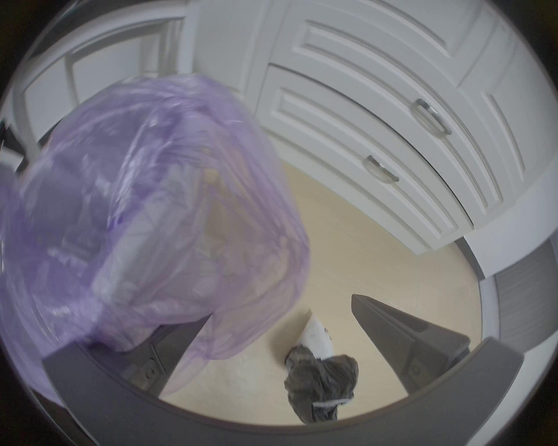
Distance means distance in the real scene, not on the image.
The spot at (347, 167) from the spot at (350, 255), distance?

9.8 inches

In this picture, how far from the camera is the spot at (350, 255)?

15.1 inches

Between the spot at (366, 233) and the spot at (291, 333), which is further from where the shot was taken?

the spot at (366, 233)

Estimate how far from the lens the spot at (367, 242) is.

16.8 inches

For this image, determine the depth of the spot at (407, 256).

18.3 inches

